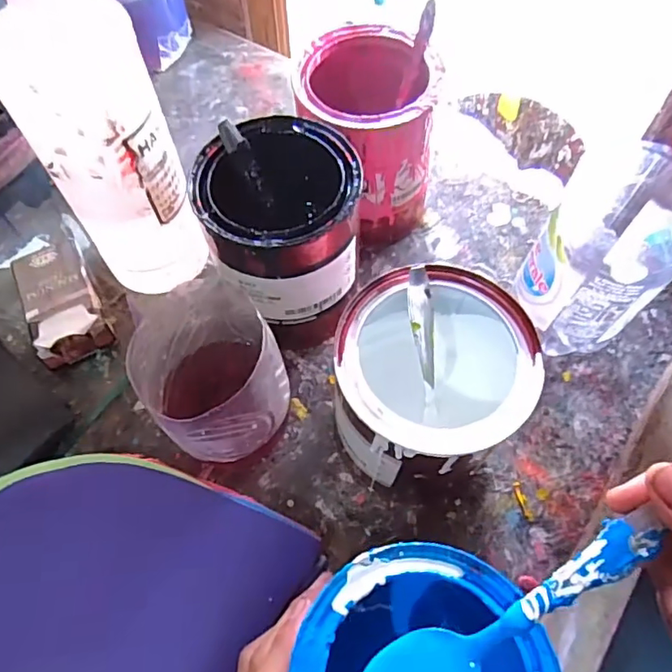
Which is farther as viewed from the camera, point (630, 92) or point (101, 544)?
point (630, 92)

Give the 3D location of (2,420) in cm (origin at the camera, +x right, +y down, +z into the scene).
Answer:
(-25.7, 6.5, 42.1)

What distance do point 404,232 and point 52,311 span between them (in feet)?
0.979

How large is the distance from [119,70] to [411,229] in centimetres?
27.3

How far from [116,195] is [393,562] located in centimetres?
27.5

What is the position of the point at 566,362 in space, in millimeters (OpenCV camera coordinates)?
(183, 21, 434)

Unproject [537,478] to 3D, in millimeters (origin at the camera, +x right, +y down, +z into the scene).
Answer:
(146, 103, 394)

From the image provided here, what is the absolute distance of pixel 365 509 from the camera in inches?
15.12

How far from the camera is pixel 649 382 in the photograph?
42.5 cm

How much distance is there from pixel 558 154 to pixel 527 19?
0.810 feet

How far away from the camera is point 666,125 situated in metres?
0.467

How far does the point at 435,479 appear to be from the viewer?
0.390m

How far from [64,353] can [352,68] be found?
0.318m

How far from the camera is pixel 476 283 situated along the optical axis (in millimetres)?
310

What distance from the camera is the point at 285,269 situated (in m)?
0.360

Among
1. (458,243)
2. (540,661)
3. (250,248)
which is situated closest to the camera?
(540,661)

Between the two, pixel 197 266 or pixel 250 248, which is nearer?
pixel 250 248

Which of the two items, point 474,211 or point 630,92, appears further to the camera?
point 630,92

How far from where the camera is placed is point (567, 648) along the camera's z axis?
308 millimetres

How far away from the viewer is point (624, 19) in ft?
2.800

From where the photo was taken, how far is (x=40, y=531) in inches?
14.15

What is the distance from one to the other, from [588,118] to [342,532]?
908mm

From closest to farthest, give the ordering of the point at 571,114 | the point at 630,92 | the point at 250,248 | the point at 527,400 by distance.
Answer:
the point at 527,400, the point at 250,248, the point at 630,92, the point at 571,114
